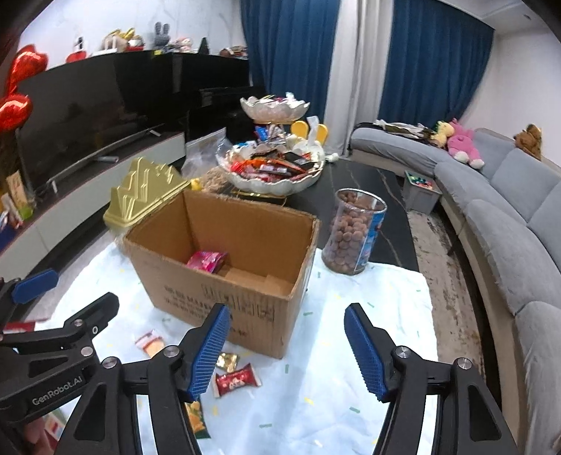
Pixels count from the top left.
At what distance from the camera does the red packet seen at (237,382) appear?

about 23.5 centimeters

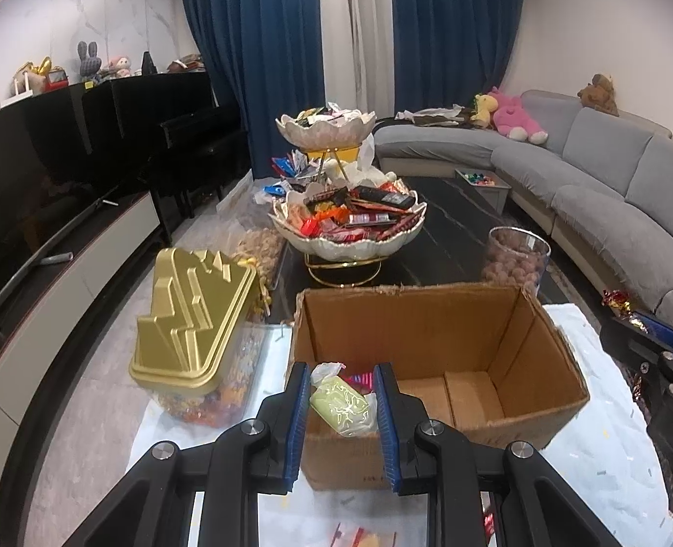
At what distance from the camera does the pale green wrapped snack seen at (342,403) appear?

about 11.1 centimeters

